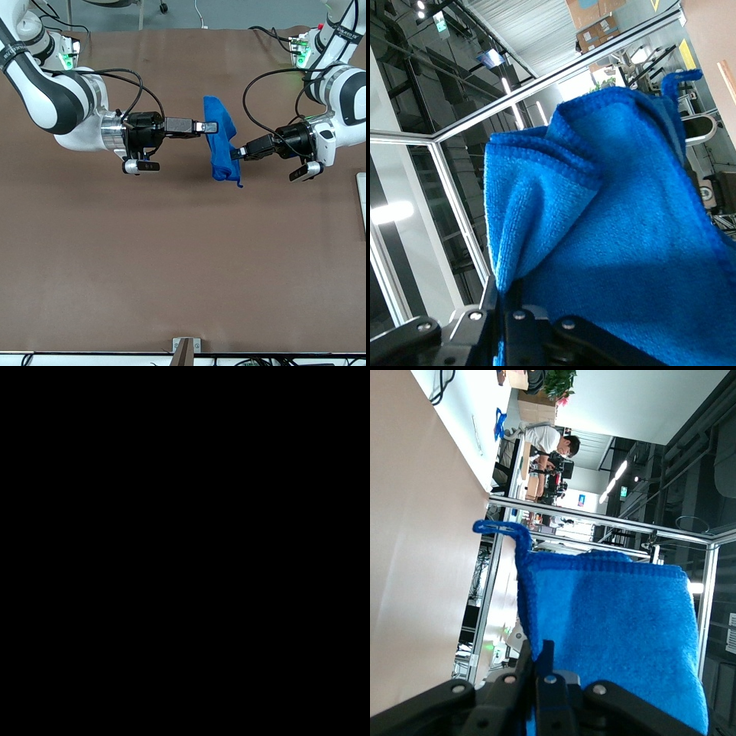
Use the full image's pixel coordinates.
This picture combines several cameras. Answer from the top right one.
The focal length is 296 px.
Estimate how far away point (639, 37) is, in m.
1.045
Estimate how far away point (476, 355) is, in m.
0.092
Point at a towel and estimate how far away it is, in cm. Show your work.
Pixel: (628, 229)
Edges: (492, 270), (710, 221)
Size in the image = sqrt((710 - 492)^2 + (270 - 221)^2) = 223 px
Real size: about 10.7 cm
Depth = focal length * real size / size in the image = 296 * 10.7 / 223 = 14.2 cm
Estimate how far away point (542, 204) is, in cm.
14.3
